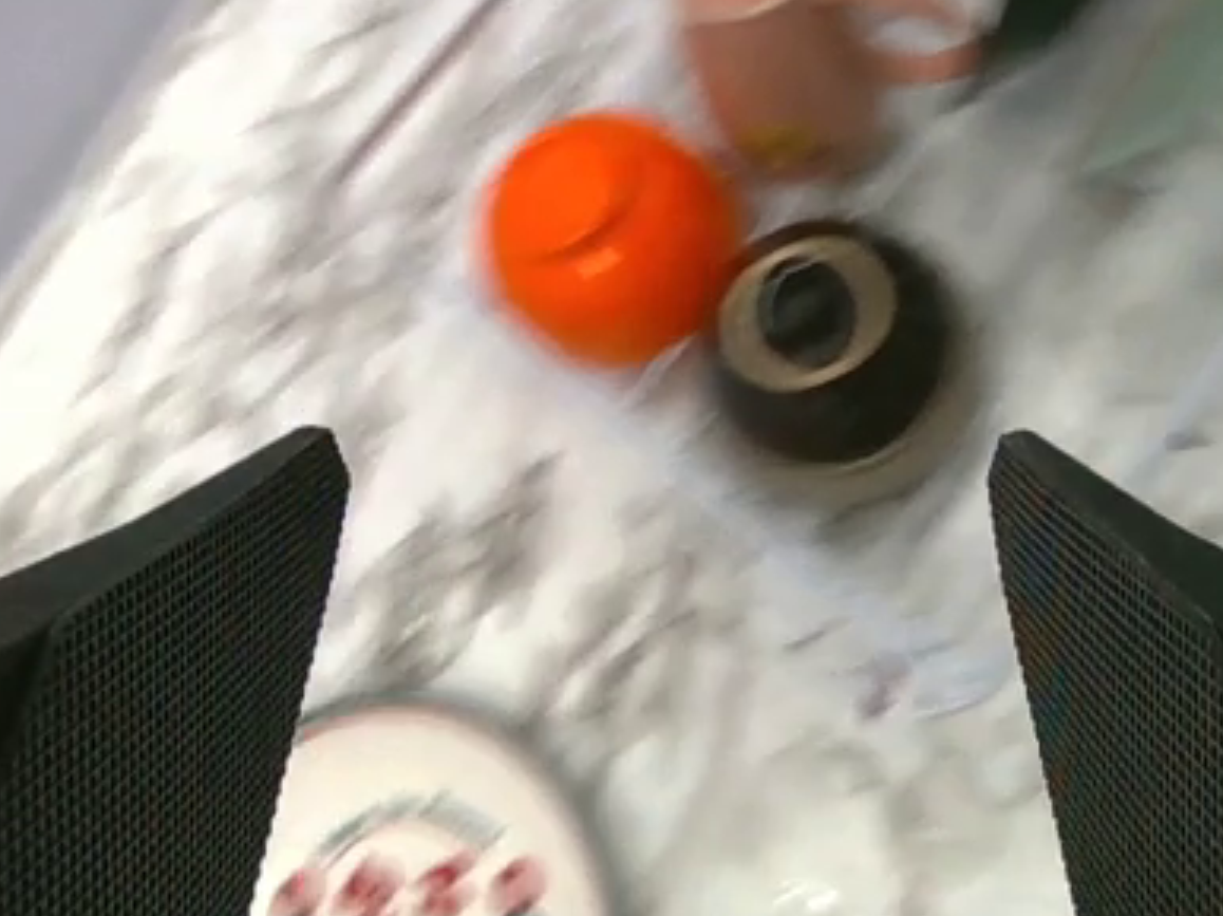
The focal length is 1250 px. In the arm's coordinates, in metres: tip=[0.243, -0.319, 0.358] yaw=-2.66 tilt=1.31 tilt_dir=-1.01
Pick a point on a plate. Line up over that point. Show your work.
Plate: pixel (438, 901)
Going straight down, the gripper lands at: (981, 728)
Offset right in the picture ≈ -0.211 m
Offset up in the picture ≈ -0.058 m
Picture right, in the arm's axes = (cos(yaw), sin(yaw)) = (cos(-2.66), sin(-2.66)) = (-0.886, -0.463)
Picture up, in the arm's axes = (-sin(yaw), cos(yaw)) = (0.463, -0.886)
Move = offset right * picture right + offset up * picture up = -0.211 * (-0.886, -0.463) + (-0.058) * (0.463, -0.886) = (0.160, 0.149) m
Target = tip + move = (0.243, -0.319) + (0.160, 0.149) = (0.403, -0.170) m
Length of the move = sqrt(0.160^2 + 0.149^2) = 0.219 m
Already lined up (within 0.02 m)? 0.219 >= 0.02, so no
